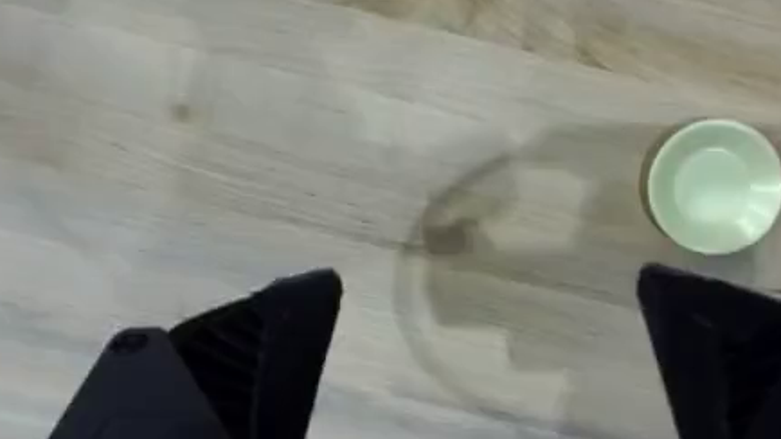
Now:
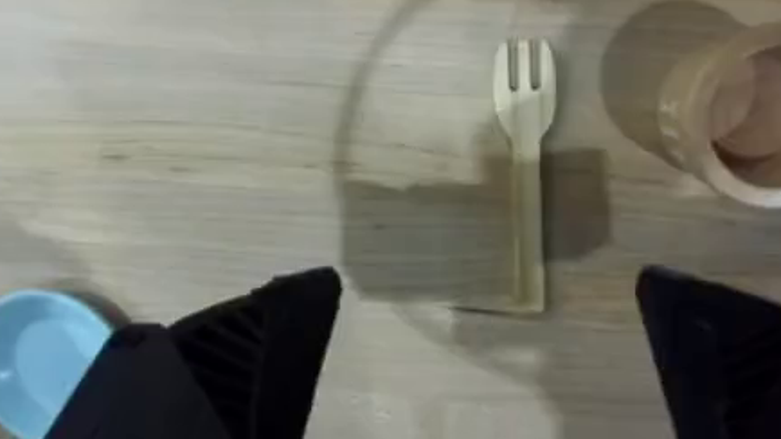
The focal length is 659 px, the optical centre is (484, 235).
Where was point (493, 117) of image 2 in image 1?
out of view
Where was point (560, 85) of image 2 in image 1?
out of view
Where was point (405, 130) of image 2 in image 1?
out of view
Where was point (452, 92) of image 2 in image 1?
out of view
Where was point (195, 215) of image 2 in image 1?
out of view
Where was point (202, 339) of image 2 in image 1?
on the gripper
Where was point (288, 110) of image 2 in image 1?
out of view
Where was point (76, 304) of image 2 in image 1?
out of view
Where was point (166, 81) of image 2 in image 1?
out of view
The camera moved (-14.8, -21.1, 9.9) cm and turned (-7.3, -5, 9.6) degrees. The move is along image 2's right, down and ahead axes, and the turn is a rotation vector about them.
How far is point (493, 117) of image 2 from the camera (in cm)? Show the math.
In image 1: out of view, so can't triangulate
Depth by eye: about 27.1 cm
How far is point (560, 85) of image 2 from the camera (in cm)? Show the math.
In image 1: out of view, so can't triangulate
Depth by eye: about 26.6 cm
